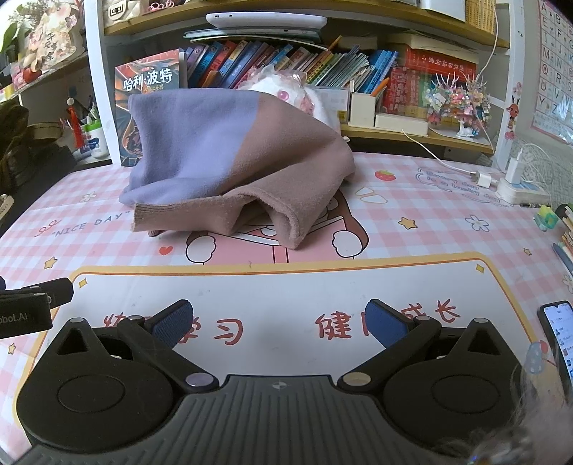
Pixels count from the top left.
Q: Which is closer to the camera if you compare the surface at (170,205) and the surface at (263,217)?
A: surface at (170,205)
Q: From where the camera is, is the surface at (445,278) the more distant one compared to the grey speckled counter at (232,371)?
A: Grey speckled counter not visible
Q: Is it the surface at (308,393) or the bookshelf at (442,139) that's farther from the camera?
A: bookshelf at (442,139)
Q: Find the garment and give the pixel.
A: (229,161)
